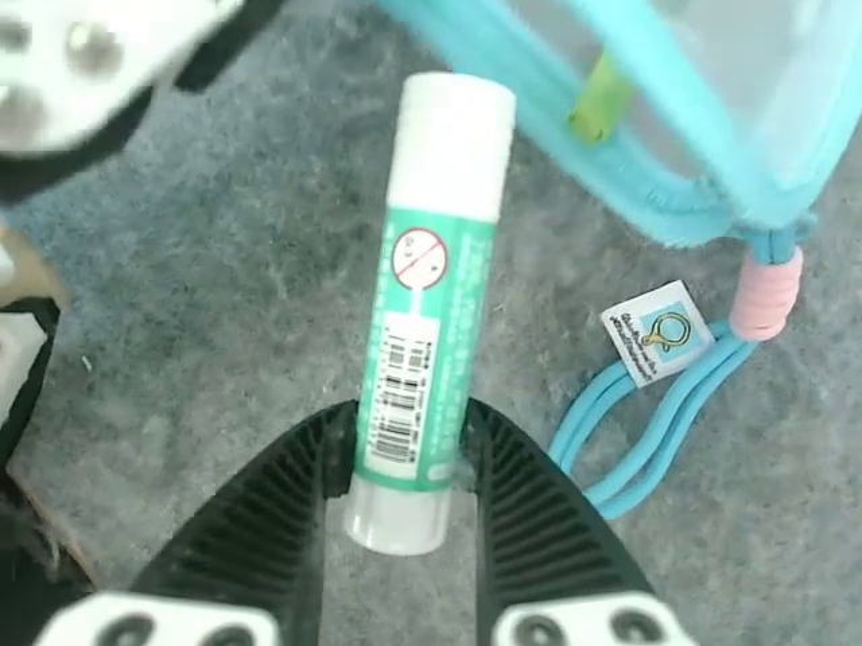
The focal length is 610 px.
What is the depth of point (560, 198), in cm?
19.9
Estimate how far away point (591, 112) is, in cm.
11.9
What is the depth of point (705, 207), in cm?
13.2
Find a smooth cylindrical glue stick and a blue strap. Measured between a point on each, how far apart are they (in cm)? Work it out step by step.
Smooth cylindrical glue stick: at (455, 120), depth: about 11.0 cm
Blue strap: at (621, 490), depth: about 22.3 cm
Offset across the image: about 11.6 cm
Depth offset = 22.3 - 11.0 = 11.3 cm
Straight-line distance = sqrt(offset across the image^2 + depth offset^2) = sqrt(11.6^2 + 11.3^2) = 16.2 cm
